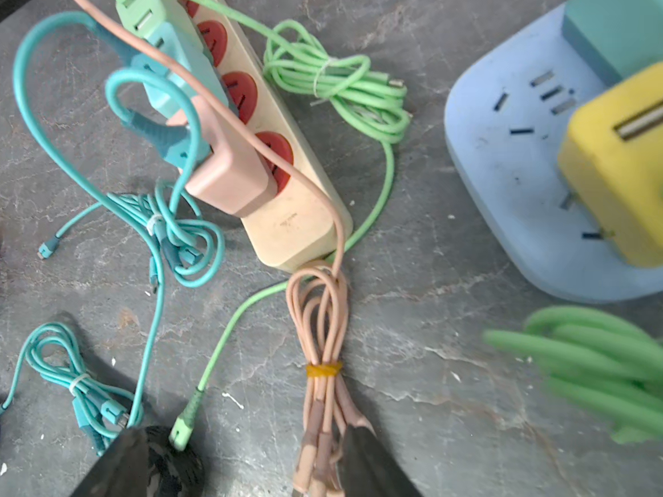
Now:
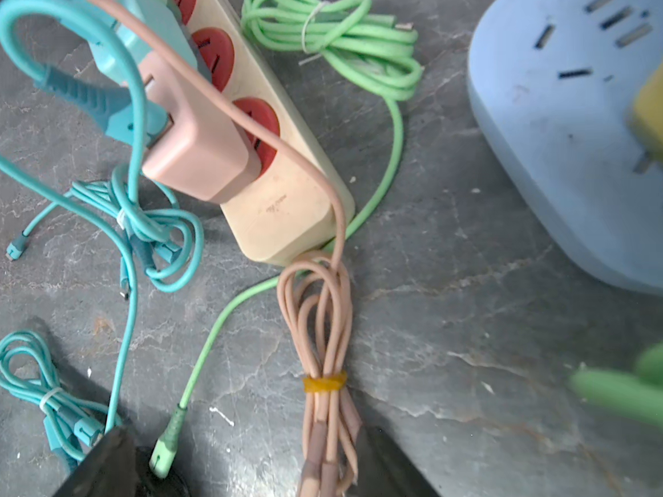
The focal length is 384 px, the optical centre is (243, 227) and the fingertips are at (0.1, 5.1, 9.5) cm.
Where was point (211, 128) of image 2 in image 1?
[242, 156]
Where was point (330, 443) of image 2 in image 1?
[326, 418]
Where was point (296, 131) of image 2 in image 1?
[306, 160]
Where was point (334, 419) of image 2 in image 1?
[330, 399]
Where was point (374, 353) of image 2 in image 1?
[365, 347]
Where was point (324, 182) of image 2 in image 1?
[328, 204]
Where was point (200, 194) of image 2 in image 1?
[227, 209]
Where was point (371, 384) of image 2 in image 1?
[362, 373]
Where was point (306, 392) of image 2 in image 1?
[307, 377]
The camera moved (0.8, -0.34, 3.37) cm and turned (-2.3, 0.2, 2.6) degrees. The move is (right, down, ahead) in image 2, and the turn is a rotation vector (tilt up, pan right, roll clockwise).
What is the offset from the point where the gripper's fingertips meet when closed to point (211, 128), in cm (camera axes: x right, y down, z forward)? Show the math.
In image 1: (242, 156)
Lens distortion: small
Corrected for the turn = (242, 156) rotated by (2.3, -0.2, -2.6) degrees = (237, 140)
Disparity in x = 237 - 211 = 26 px
Pixels from centre = 237 - 243 = -6 px
Depth = (focal length × move right - pixels from centre × move ahead) / disparity = (384 × 0.8 - (-6) × 3.37) / 26 = (307.2 - (-20.22)) / 26 = 327.42 / 26 = 12.6 cm
Right of the camera ≈ -1.0 cm
Down from the camera ≈ -3.0 cm
From the fingertips = (right, down, depth) - fingertips = (-1.0, -3.0, 12.6) - (0.1, 5.1, 9.5) = (-1.1, -8.1, 3.1) cm
Between the fingers? no
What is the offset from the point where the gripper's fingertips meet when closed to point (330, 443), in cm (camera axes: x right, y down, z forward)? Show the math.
In image 1: (326, 418)
Lens distortion: small
Corrected for the turn = (326, 418) rotated by (2.3, -0.2, -2.6) degrees = (331, 395)
Disparity in y = 395 - 443 = -48 px
Pixels from centre = 395 - 227 = 168 px
Depth = (focal length × move down - pixels from centre × move ahead) / disparity = (384 × (-0.34) - 168 × 3.37) / (-48) = (-130.56 - 566.16) / (-48) = -696.72 / (-48) = 14.5 cm
Right of the camera ≈ 3.3 cm
Down from the camera ≈ 7.6 cm
From the fingertips = (right, down, depth) - fingertips = (3.3, 7.6, 14.5) - (0.1, 5.1, 9.5) = (3.2, 2.5, 5.0) cm
Between the fingers? no
